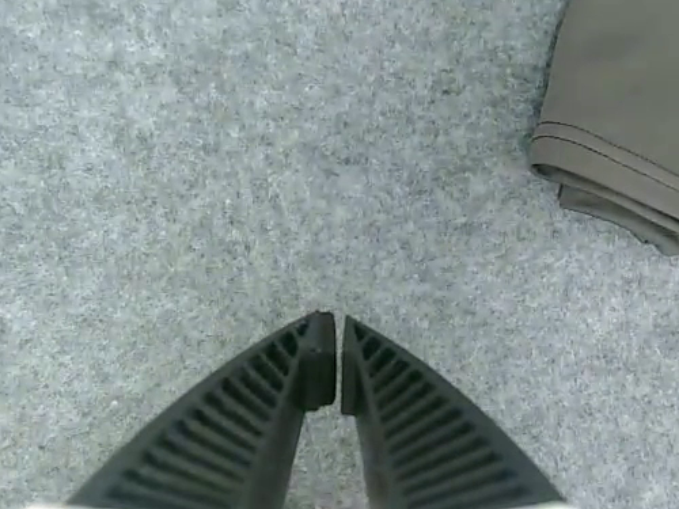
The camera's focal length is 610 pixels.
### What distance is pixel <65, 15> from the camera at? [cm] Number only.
25.7

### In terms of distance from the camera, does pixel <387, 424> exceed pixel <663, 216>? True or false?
False

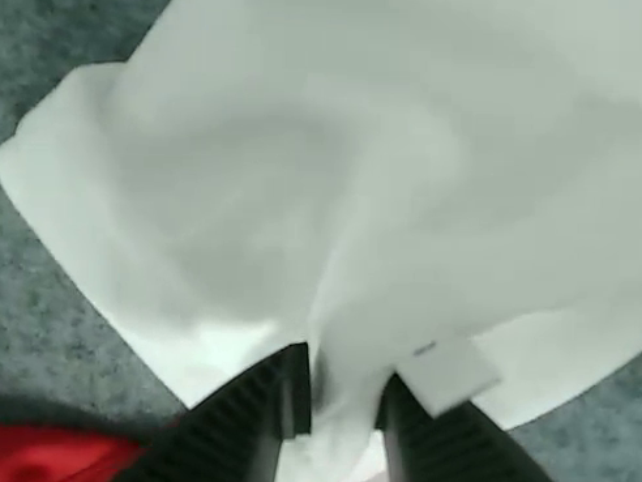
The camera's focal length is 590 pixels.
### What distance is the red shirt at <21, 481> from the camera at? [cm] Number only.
16.1

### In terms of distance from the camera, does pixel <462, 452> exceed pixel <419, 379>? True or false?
False

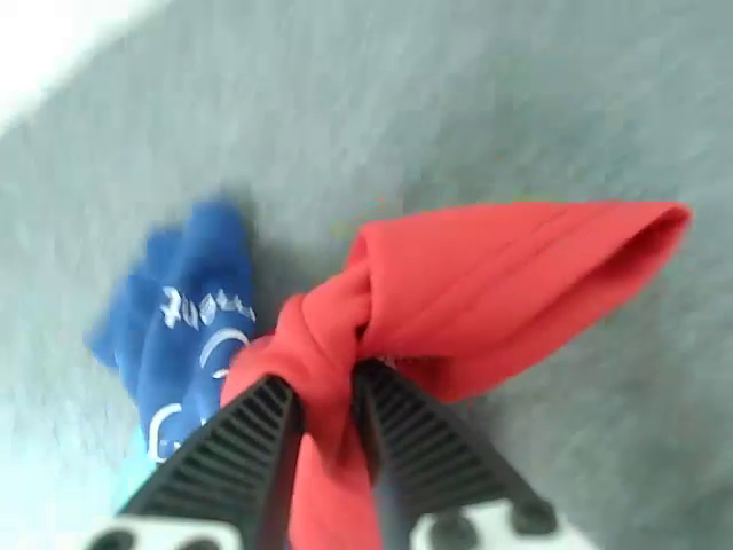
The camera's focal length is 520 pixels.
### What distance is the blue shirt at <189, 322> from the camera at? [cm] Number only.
31.4

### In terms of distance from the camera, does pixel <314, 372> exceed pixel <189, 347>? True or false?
False

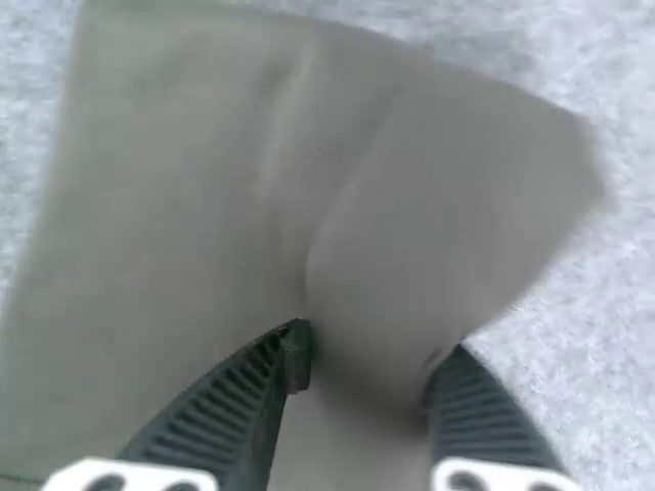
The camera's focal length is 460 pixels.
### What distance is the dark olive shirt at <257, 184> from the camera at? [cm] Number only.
14.6

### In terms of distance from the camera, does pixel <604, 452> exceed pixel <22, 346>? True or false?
True

